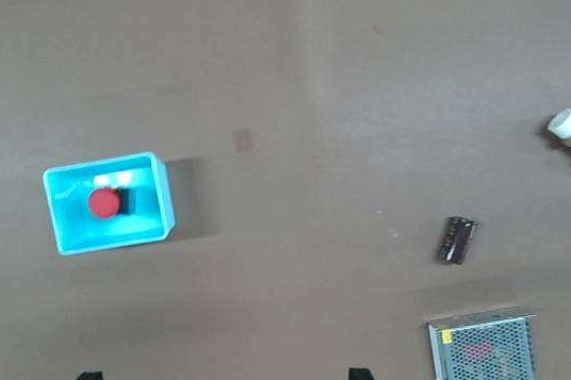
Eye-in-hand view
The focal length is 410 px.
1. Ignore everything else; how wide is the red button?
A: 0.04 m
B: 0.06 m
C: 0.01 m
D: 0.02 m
A
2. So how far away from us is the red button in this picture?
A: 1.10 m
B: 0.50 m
B
